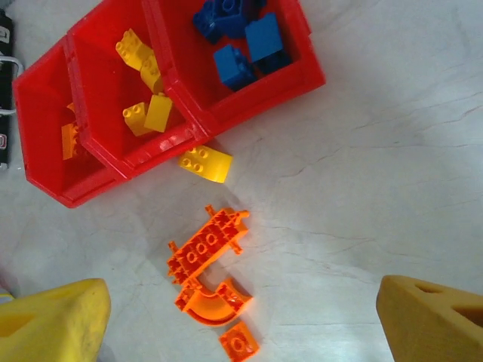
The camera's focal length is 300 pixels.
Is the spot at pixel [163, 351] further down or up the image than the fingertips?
down
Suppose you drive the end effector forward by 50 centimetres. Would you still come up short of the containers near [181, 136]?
no
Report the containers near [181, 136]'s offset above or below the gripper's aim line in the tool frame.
down 2.0 centimetres
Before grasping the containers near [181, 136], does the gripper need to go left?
yes
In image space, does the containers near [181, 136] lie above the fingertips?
yes
